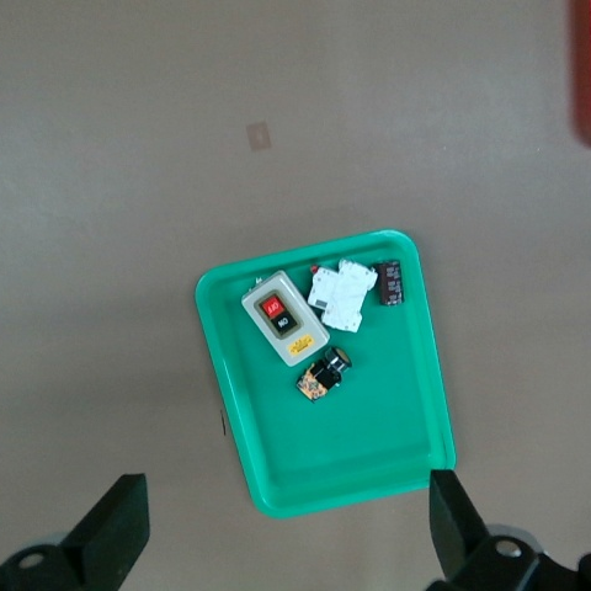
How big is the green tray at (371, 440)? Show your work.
Real size ≈ 33.1 cm
Edge pixels: (300, 247), (357, 501)
Size in pixels = √((357 − 300)² + (501 − 247)²) = 260 px
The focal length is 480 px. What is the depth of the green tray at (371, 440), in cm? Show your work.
Distance = focal length × real size ÷ size in pixels = 480 × 33.1 ÷ 260 = 61.1 cm
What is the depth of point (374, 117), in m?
0.550
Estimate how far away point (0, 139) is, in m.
0.547
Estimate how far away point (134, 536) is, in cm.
14.0
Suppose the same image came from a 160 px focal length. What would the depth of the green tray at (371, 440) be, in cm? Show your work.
Distance = focal length × real size ÷ size in pixels = 160 × 33.1 ÷ 260 = 20.4 cm
